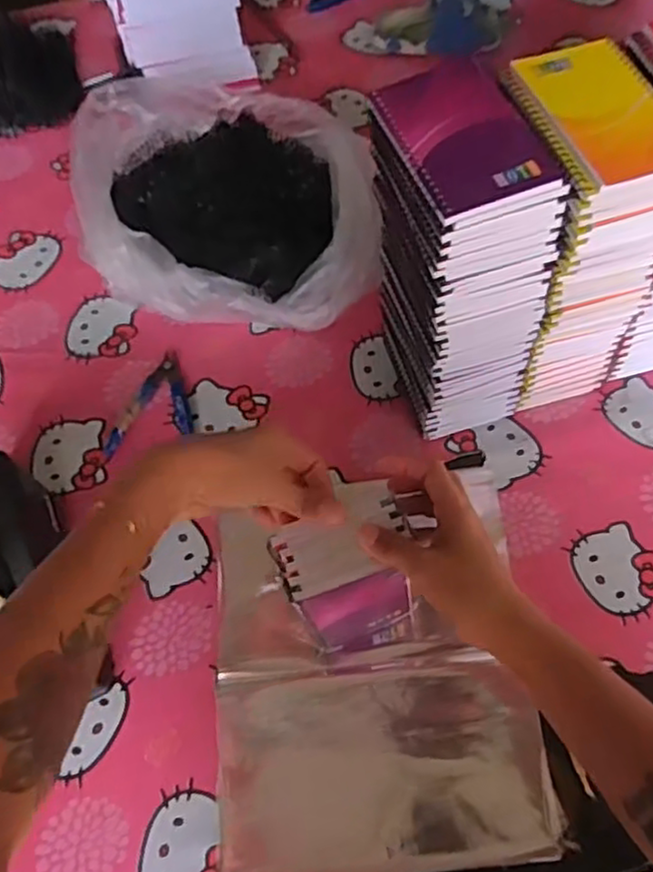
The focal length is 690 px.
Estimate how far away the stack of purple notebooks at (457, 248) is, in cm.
57.4
